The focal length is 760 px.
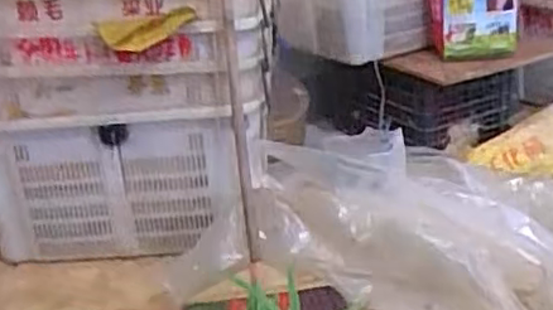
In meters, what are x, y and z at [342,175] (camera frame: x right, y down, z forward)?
(0.116, 0.036, 1.328)

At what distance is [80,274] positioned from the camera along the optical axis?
1.62 m

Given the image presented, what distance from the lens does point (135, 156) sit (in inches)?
60.41

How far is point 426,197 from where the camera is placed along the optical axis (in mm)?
1278

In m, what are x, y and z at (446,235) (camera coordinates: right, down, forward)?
(0.269, 0.127, 1.199)

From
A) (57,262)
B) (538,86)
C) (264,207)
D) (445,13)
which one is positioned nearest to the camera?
(264,207)

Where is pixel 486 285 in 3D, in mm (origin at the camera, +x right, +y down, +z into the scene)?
(332, 206, 1191)

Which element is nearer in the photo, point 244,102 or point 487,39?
point 244,102

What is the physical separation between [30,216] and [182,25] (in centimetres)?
53.2

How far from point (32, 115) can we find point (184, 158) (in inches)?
11.95

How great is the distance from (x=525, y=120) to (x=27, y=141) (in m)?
1.22

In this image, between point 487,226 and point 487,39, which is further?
point 487,39

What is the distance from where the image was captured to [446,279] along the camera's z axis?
1.22 m

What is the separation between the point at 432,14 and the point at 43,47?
938 millimetres

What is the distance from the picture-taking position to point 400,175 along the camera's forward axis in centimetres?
131.6

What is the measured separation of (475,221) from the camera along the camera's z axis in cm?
123.0

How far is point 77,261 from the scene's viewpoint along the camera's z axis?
1.64m

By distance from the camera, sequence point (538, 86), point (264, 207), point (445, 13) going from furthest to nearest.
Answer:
point (538, 86)
point (445, 13)
point (264, 207)

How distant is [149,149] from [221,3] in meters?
0.34

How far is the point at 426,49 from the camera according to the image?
1.94 meters

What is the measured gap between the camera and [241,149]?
1427 millimetres

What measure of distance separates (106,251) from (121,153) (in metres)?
0.24

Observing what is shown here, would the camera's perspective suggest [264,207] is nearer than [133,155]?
Yes
